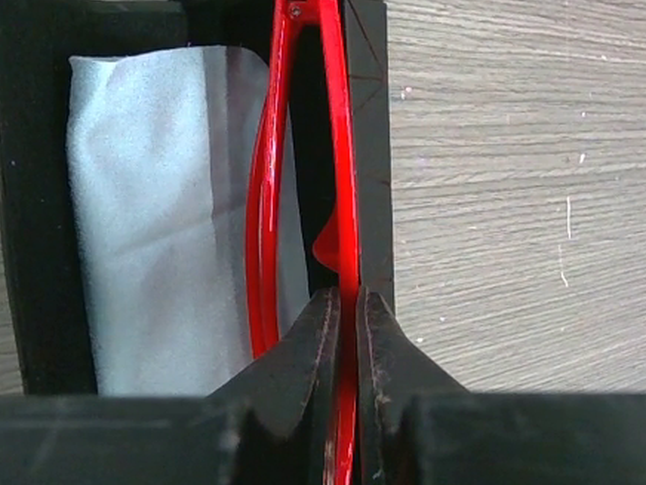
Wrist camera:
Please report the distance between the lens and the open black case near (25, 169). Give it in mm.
Approximately 109mm.
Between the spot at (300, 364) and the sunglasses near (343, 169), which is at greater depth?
The sunglasses near (343, 169).
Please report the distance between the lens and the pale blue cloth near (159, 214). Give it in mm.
Approximately 141mm.
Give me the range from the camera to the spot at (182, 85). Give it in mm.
Approximately 137mm.
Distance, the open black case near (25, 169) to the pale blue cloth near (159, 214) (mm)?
Approximately 36mm.
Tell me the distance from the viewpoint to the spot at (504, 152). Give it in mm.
Approximately 212mm.
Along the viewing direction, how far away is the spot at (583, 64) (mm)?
Approximately 224mm.
